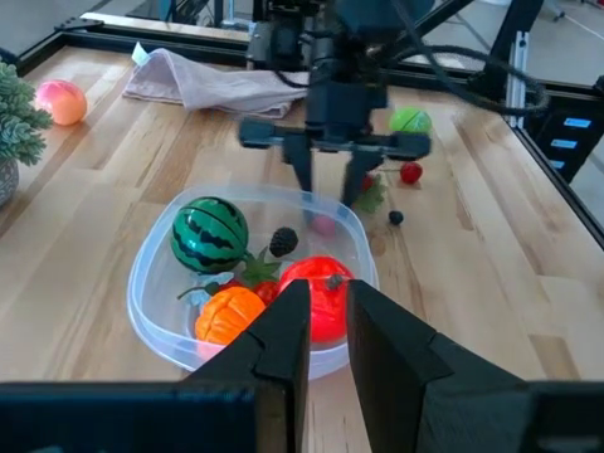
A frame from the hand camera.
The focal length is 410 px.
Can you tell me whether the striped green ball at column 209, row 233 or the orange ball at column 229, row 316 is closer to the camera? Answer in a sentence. In the depth comparison of the striped green ball at column 209, row 233 and the orange ball at column 229, row 316, the closer one is the orange ball.
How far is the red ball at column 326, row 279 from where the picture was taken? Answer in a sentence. Measured from the camera, the red ball at column 326, row 279 is 0.270 m away.
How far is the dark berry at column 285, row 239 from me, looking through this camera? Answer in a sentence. The distance from the camera to the dark berry at column 285, row 239 is 0.350 m.
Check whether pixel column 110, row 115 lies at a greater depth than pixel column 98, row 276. Yes
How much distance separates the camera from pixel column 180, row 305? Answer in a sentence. Relative to the camera, pixel column 180, row 305 sits at a depth of 0.311 m.
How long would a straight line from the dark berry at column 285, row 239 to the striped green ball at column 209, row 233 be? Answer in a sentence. The distance from the dark berry at column 285, row 239 to the striped green ball at column 209, row 233 is 0.068 m.
